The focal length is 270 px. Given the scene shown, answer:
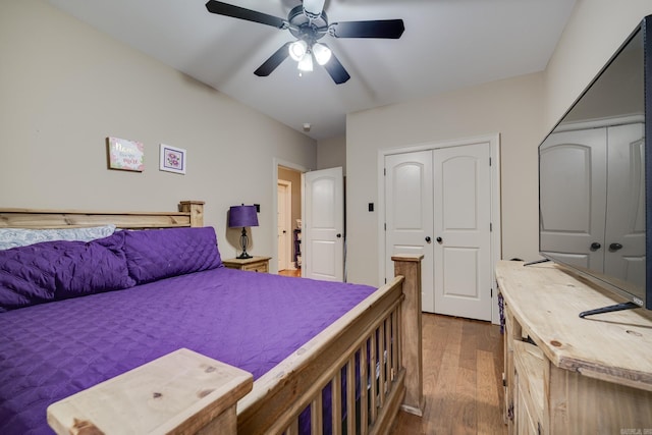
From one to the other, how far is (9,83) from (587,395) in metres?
2.94

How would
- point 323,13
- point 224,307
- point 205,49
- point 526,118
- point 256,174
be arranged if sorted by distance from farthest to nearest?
point 256,174, point 526,118, point 205,49, point 323,13, point 224,307

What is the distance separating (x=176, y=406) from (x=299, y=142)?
4.33 m

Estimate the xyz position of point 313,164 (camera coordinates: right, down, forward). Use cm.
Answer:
(-22, -93, 478)

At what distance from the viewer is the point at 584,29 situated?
5.59 ft

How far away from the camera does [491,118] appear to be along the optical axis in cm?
284

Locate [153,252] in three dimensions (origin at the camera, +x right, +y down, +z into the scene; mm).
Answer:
(-1177, 236, 1847)

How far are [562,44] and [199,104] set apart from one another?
321cm

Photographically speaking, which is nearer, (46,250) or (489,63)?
(46,250)

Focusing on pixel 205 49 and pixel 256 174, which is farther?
pixel 256 174

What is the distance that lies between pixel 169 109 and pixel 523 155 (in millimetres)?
3454

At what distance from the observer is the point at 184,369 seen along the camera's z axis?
0.38m

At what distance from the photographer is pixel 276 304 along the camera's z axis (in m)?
1.28

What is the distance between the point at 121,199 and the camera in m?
2.16

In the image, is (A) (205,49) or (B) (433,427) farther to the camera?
(A) (205,49)

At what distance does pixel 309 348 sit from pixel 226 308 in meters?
0.69

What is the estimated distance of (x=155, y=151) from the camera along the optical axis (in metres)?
2.39

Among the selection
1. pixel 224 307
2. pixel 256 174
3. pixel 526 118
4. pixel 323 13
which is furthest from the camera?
pixel 256 174

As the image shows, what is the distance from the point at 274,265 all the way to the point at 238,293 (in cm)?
226

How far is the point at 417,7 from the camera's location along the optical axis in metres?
1.84

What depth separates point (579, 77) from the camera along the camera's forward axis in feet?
5.89

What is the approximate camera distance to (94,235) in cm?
177

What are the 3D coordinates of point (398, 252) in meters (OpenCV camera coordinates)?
(0.90, 0.43, 3.36)
